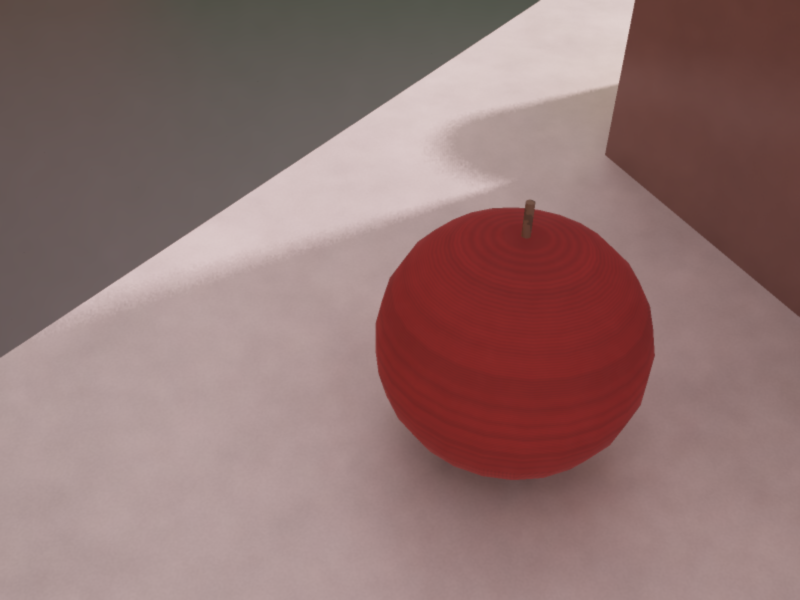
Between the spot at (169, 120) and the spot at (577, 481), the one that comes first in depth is the spot at (577, 481).
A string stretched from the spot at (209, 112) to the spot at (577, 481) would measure 2.37 m.
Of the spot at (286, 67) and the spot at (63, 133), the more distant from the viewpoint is the spot at (286, 67).
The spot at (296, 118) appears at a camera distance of 2.43 m.
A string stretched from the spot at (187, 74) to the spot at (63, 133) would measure 0.50 m.
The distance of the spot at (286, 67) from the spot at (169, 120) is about 0.51 m.
